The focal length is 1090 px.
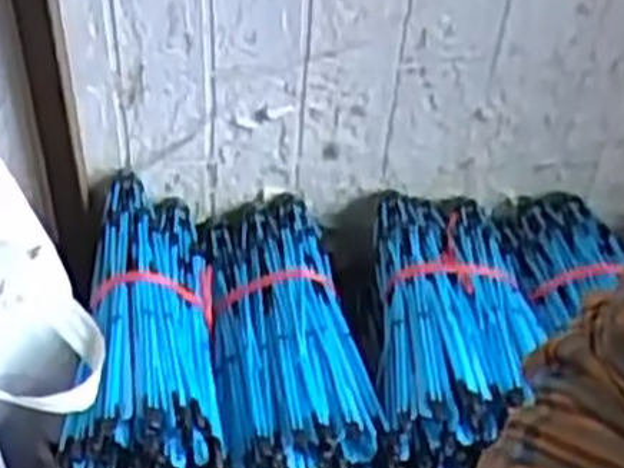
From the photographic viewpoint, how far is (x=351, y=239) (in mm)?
1043

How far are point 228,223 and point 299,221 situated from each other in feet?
0.25

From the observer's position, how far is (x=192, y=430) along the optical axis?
74.6 centimetres

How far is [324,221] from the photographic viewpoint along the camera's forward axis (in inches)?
40.34

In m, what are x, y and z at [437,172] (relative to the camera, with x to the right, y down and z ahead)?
(0.111, -0.055, 0.990)

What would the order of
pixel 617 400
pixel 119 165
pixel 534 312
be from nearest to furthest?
pixel 617 400 < pixel 534 312 < pixel 119 165

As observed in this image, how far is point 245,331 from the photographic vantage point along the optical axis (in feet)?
2.87

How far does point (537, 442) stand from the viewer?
345 millimetres

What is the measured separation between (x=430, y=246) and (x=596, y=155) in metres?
0.18

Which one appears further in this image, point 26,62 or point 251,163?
point 251,163

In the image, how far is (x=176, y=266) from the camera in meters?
0.90

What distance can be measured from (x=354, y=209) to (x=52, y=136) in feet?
0.93

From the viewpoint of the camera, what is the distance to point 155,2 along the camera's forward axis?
85.0 centimetres

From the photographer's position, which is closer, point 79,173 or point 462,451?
point 462,451

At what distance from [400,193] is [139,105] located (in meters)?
0.25

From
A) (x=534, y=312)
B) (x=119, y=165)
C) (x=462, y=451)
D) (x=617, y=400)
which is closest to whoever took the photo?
(x=617, y=400)

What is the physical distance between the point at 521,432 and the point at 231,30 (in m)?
0.59

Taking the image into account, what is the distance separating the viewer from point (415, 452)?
78.2cm

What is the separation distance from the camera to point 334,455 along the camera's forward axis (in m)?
0.78

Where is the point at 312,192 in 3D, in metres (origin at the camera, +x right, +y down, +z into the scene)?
(0.000, -0.038, 0.999)

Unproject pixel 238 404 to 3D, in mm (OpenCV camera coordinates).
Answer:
(-55, 127, 808)

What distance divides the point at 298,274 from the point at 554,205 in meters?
0.25
